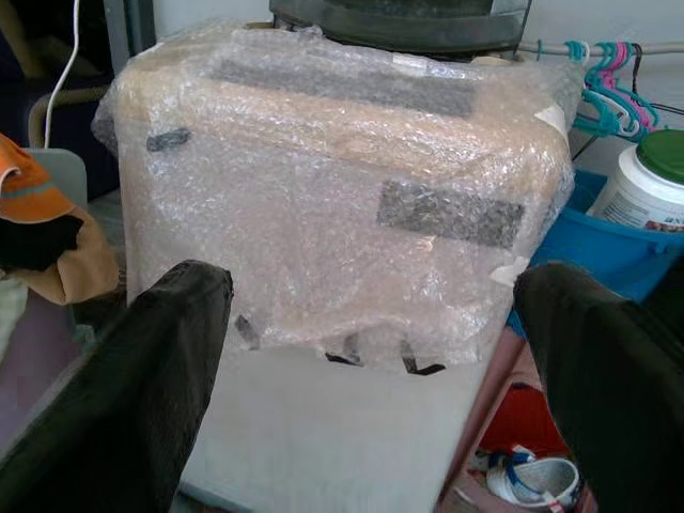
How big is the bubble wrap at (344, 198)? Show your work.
Actual span ≈ 45.8 cm
Edges: (120, 175), (552, 221)
Span in the image = √((552 − 120)² + (221 − 175)²) = 434 px
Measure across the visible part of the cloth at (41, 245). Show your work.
Actual span ≈ 5.3 cm
Edges: (41, 222), (41, 270)
Span in the image = 270 − 222 = 48 px
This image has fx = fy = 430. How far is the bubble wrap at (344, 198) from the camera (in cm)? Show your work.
Depth = focal length × actual span ÷ span in the image = 430 × 45.8 ÷ 434 = 45.4 cm
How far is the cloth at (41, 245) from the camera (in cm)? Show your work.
Depth = focal length × actual span ÷ span in the image = 430 × 5.3 ÷ 48 = 47.5 cm
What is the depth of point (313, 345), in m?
0.490
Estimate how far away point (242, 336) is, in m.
0.528
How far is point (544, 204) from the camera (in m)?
0.409
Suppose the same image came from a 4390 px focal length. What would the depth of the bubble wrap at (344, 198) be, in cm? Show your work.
Depth = focal length × actual span ÷ span in the image = 4390 × 45.8 ÷ 434 = 463.3 cm
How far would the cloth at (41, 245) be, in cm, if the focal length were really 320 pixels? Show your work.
Depth = focal length × actual span ÷ span in the image = 320 × 5.3 ÷ 48 = 35.3 cm
